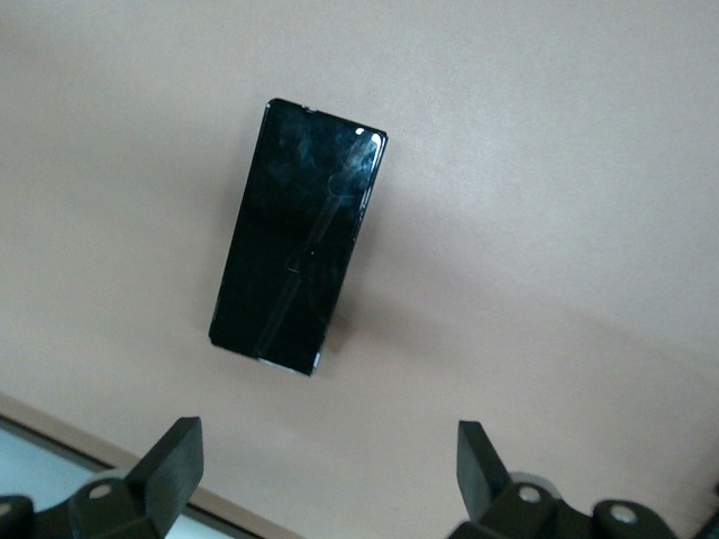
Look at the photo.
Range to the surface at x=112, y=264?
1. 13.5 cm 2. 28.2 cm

2.

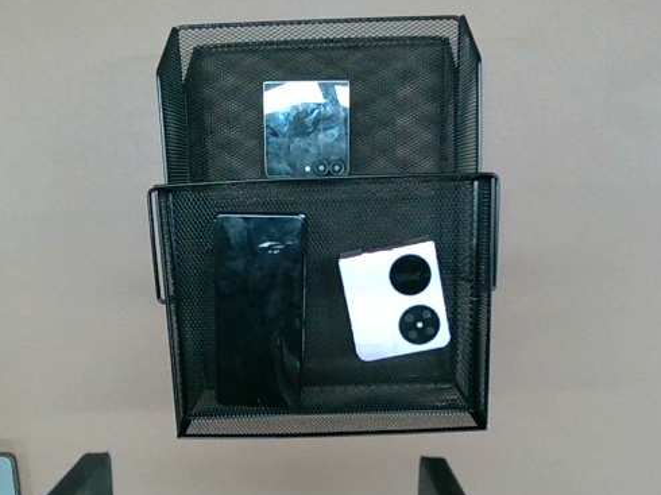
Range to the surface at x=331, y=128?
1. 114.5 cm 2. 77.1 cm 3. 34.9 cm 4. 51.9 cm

4.

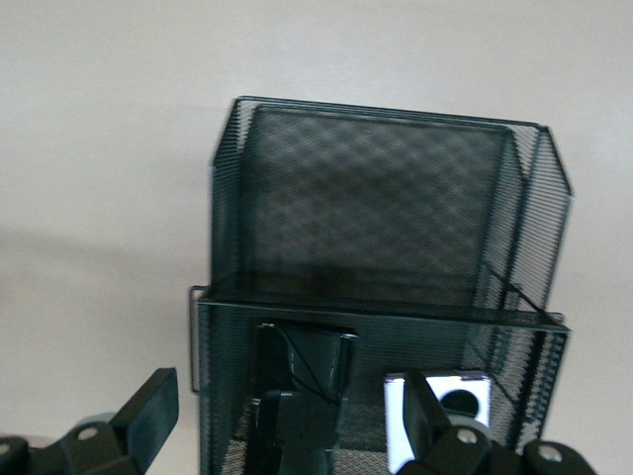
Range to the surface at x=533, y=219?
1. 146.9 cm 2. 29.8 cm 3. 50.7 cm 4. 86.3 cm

2.

